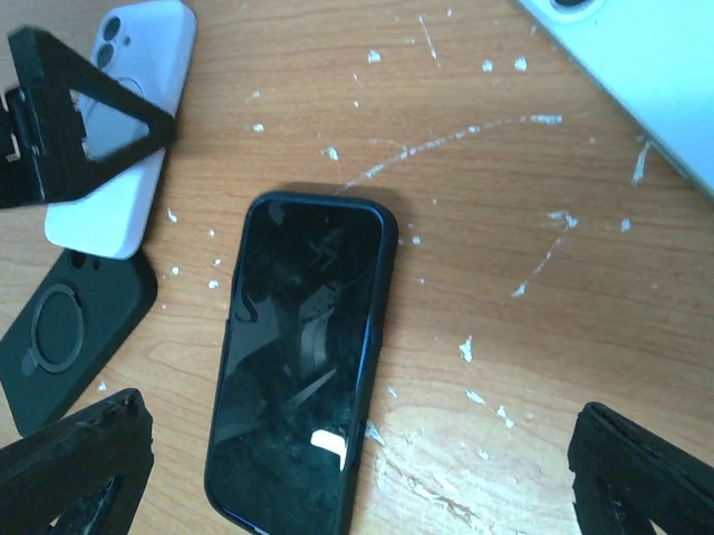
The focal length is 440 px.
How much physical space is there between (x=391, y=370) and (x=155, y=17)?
23.5 cm

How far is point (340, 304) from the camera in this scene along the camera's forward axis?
179mm

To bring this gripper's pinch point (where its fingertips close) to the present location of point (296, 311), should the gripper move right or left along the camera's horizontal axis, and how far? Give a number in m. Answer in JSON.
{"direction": "left", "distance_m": 0.028}

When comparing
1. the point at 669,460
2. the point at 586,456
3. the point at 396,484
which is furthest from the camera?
the point at 396,484

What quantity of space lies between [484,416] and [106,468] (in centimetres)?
12.4

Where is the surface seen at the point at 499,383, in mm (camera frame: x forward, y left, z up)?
(159, -52, -43)

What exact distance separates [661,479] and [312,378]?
0.437 feet

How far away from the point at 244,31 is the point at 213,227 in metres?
0.106

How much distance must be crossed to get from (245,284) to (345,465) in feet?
0.296

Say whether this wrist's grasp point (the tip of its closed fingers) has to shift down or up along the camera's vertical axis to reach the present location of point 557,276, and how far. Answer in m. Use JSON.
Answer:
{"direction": "up", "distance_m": 0.029}

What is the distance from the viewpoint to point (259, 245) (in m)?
0.202

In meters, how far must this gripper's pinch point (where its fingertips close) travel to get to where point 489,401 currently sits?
0.082

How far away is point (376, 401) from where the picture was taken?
0.592ft

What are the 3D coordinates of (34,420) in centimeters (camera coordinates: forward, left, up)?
(27.2, 20.3, -9.8)

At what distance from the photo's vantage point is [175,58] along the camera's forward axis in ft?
0.780

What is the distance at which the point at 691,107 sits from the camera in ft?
0.437

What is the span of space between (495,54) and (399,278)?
96mm

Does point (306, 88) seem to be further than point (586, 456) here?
Yes

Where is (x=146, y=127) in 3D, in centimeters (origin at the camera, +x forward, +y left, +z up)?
(23.4, 11.3, 7.4)

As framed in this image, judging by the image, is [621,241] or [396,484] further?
[396,484]

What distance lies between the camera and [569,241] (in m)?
0.152

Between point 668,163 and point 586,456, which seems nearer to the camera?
point 586,456

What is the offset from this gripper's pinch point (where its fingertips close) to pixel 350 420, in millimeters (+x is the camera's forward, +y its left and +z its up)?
(78, 4, -29)

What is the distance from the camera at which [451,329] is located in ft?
0.554

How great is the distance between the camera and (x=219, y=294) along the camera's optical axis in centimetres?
22.4

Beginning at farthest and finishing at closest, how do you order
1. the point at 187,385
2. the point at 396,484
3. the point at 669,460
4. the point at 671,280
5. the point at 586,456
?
the point at 187,385
the point at 396,484
the point at 671,280
the point at 586,456
the point at 669,460

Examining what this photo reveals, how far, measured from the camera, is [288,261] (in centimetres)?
19.3
